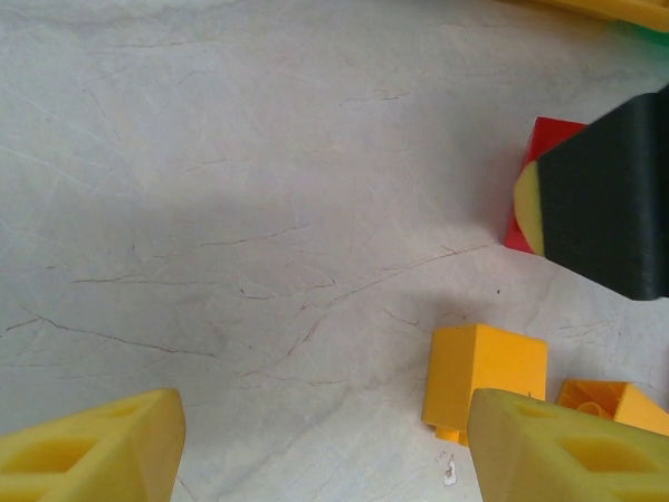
What distance separates the point at x=287, y=309 from the camera? Measure in cm. No need to be exact. Answer: around 17cm
How much distance separates the camera from the point at x=540, y=45? Measure in cm. No need to be exact. Answer: around 26cm
Is the point at x=629, y=304 farther from the camera than the point at x=379, y=240, or is it the other way around? Answer: the point at x=629, y=304
distance camera the point at x=343, y=170
Measure in cm. No need to be exact. Answer: around 19cm
Is distance camera to the point at x=178, y=200 smaller than 26cm? True or false? Answer: true
For this image, determine the depth of the point at x=37, y=290. Measure in cm. No need to be exact. Answer: around 15cm
